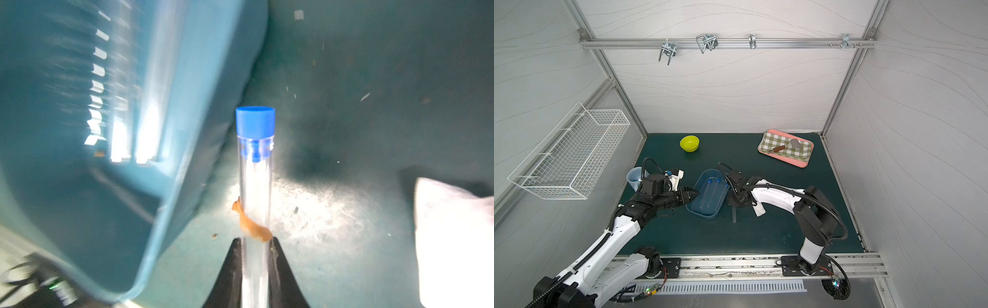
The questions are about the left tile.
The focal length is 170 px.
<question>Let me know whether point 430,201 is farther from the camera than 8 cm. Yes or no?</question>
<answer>Yes.</answer>
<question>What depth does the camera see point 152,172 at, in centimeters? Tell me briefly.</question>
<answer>The range from the camera to point 152,172 is 17.8 cm.</answer>
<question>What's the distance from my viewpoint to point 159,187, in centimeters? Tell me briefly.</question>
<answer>The distance between the lens and point 159,187 is 17.9 cm.</answer>
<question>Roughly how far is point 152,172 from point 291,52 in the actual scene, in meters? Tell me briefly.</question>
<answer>distance from point 152,172 to point 291,52 is roughly 0.165 m</answer>
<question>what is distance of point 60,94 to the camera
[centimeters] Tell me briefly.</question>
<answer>The estimated depth of point 60,94 from the camera is 15.3 cm.</answer>
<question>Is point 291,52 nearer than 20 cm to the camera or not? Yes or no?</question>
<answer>Yes.</answer>
